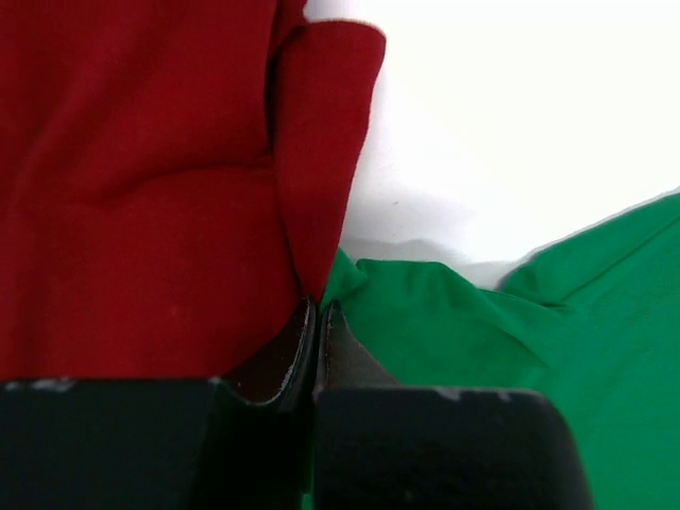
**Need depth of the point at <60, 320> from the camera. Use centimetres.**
15.4 cm

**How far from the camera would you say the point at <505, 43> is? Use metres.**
0.205 m

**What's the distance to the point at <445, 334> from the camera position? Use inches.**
7.5 in

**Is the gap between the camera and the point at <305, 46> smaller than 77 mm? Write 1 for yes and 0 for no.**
0

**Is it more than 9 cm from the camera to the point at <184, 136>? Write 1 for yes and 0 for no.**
1

